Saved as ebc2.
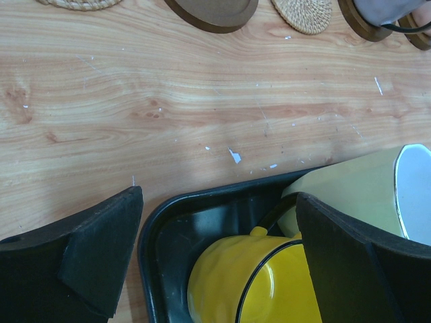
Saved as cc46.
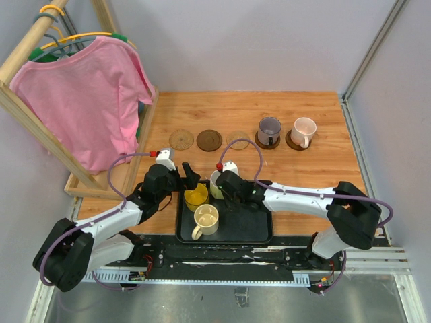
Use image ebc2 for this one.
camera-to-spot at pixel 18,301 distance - 6 centimeters
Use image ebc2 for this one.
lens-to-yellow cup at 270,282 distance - 21 centimeters
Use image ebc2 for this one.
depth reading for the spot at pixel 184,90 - 23 centimeters
